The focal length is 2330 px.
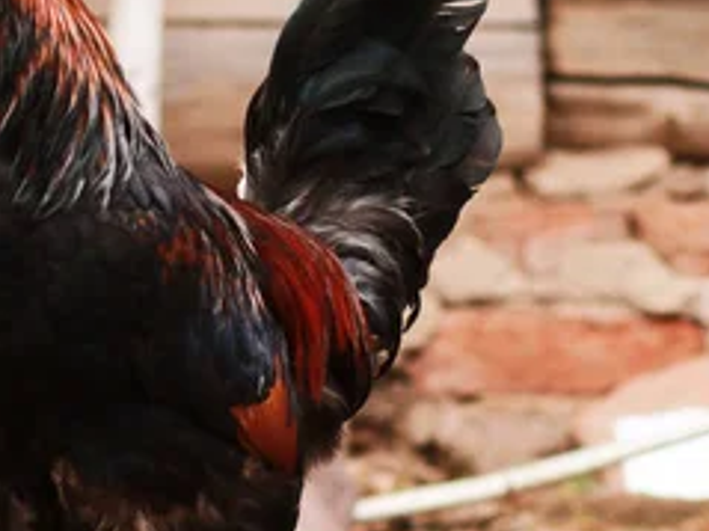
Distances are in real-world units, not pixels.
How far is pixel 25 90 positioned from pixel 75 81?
0.37 ft

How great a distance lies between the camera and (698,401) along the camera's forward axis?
24.5 ft

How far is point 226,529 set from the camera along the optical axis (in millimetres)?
3761

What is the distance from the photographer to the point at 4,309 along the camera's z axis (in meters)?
3.46

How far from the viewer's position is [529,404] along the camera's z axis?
25.0 ft

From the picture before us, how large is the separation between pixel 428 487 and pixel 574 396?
0.66 meters

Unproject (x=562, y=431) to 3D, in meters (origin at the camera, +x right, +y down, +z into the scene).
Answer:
(0.67, 0.53, 7.54)

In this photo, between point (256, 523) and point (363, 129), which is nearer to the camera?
point (256, 523)

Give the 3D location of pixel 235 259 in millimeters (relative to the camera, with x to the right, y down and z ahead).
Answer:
(-197, -10, 3858)

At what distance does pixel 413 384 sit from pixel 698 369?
916mm

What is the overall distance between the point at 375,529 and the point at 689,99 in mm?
1859

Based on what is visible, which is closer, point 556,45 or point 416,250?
point 416,250

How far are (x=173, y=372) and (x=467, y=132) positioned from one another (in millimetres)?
1262

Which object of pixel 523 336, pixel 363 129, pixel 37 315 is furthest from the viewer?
pixel 523 336

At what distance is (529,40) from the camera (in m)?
7.70

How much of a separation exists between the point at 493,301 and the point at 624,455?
0.88 m

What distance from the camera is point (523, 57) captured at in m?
7.68

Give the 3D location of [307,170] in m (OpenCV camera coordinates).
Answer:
(-0.10, -0.19, 4.67)

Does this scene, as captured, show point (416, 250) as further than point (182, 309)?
Yes

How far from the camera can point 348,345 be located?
4265mm

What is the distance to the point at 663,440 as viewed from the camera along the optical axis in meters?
6.96

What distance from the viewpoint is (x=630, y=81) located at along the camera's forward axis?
7835 millimetres

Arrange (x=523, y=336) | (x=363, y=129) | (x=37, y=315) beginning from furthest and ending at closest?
(x=523, y=336) → (x=363, y=129) → (x=37, y=315)
